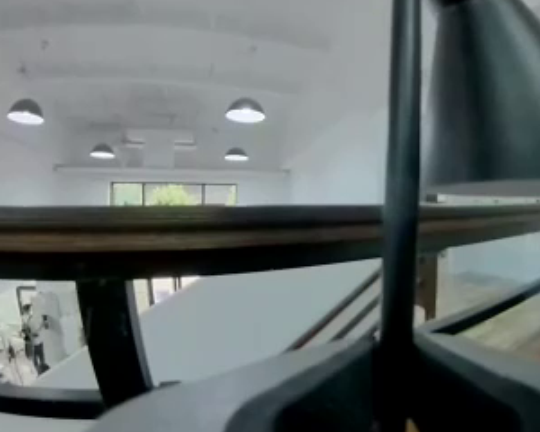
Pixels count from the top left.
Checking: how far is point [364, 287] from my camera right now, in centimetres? 213.9 centimetres
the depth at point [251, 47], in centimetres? 438.5 centimetres
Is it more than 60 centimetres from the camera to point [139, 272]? no
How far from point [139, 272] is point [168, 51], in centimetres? 543.6 centimetres
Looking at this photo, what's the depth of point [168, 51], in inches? 179.3 inches
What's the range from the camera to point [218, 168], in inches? 296.2 inches
